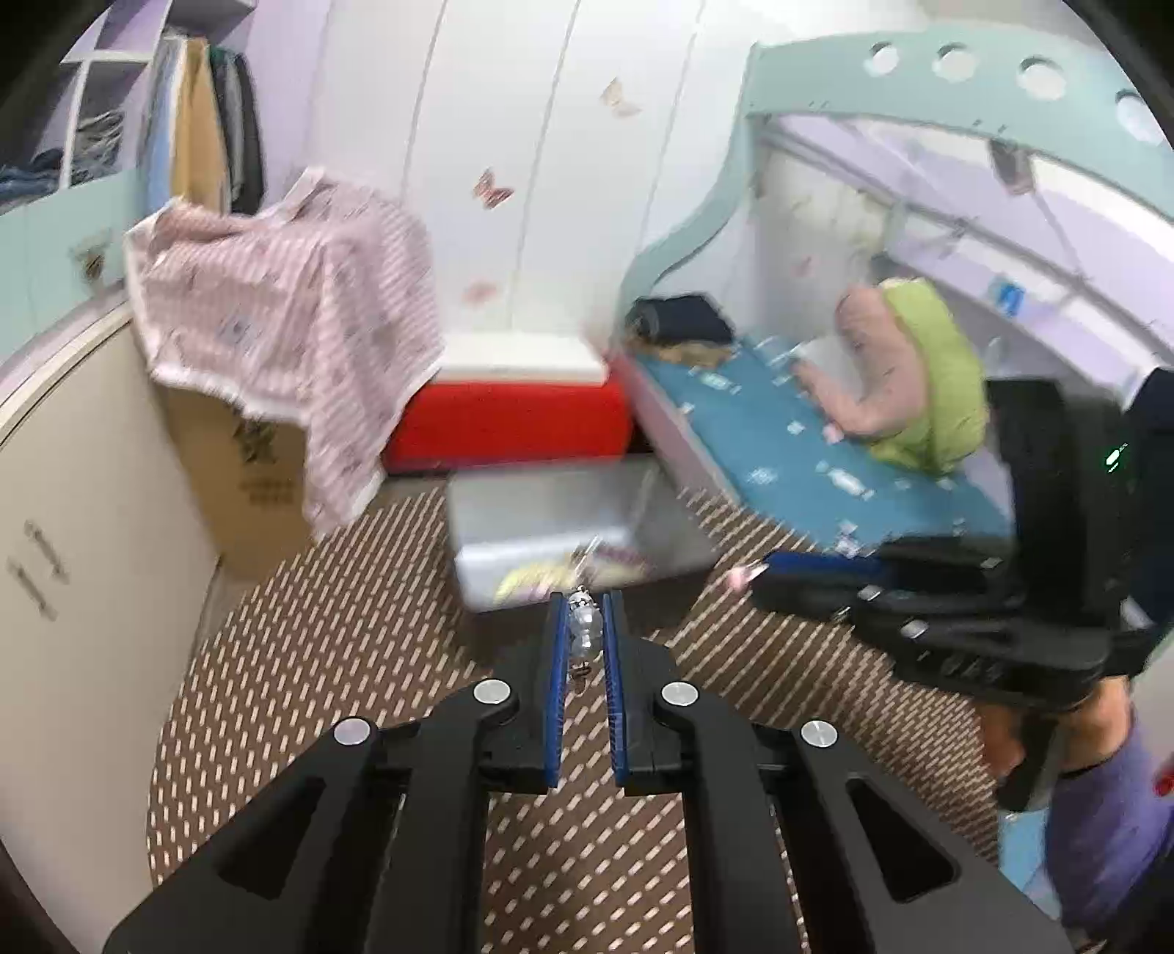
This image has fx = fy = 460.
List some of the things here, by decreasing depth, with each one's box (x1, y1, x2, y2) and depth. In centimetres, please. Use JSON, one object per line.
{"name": "dark folded clothing", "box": [627, 294, 734, 346], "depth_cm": 136.7}
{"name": "red box", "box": [382, 376, 633, 473], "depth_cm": 126.8}
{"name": "blue mattress", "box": [638, 343, 1011, 547], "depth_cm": 113.8}
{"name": "pink plush toy", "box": [792, 285, 927, 439], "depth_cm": 112.9}
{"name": "green pillow", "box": [870, 279, 989, 474], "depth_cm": 106.9}
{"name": "cardboard box", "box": [161, 388, 311, 582], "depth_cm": 78.6}
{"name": "pink checkered cloth", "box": [125, 170, 442, 536], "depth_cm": 59.7}
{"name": "metal storage box", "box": [447, 456, 718, 649], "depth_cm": 29.4}

